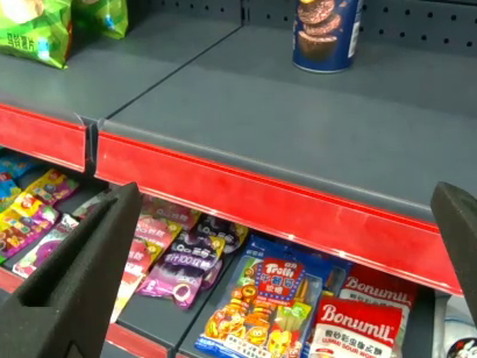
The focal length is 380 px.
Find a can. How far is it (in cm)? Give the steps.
Location: (324, 35)
Opposite edges: (293, 36), (357, 36)
Size in the image = 357 - 293 = 64 px
True size ≈ 6.4 cm
Depth = focal length * true size / size in the image = 380 * 6.4 / 64 = 38.0 cm
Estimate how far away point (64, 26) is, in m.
0.410
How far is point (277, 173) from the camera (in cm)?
26.4
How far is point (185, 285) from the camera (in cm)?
67.7
